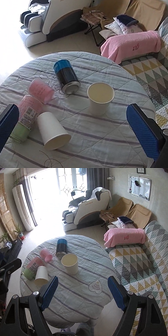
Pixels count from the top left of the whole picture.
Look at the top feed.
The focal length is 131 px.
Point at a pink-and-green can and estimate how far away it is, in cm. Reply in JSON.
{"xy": [24, 121], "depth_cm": 30.1}
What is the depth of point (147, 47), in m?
1.062
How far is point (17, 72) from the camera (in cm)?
51.3
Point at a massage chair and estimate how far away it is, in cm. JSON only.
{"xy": [62, 12], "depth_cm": 174.6}
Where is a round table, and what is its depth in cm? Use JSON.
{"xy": [96, 156], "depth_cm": 28.3}
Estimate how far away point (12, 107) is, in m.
0.098
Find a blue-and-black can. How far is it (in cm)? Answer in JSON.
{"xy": [67, 77], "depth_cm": 41.9}
